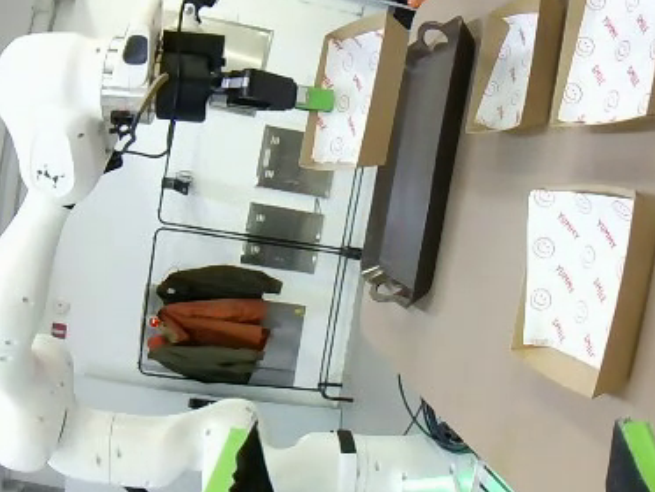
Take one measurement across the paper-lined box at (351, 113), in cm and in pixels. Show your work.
Physical span ≈ 15.0 cm
Edge pixels: (341, 167), (371, 15)
Span in the image = √((371 - 341)² + (167 - 15)²) = 155 px
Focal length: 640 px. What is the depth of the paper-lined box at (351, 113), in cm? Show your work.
Distance from the camera = focal length · physical span / span in the image = 640 · 15.0 / 155 = 61.9 cm
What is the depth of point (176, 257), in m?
4.041
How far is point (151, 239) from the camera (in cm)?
397.4
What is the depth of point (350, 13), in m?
4.169
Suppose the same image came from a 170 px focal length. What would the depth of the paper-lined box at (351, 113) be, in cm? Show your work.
Distance from the camera = focal length · physical span / span in the image = 170 · 15.0 / 155 = 16.5 cm
